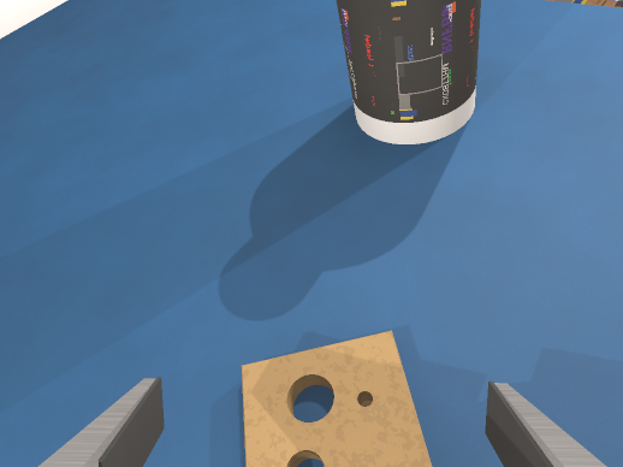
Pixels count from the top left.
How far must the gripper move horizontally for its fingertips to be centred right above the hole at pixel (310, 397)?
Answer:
roughly 16 millimetres
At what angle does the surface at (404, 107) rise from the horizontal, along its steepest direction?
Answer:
roughly 90°
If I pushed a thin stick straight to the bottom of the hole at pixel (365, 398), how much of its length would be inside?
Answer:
roughly 9 millimetres
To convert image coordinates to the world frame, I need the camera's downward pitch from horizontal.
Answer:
roughly 48°
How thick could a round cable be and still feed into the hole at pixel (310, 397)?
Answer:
roughly 17 millimetres
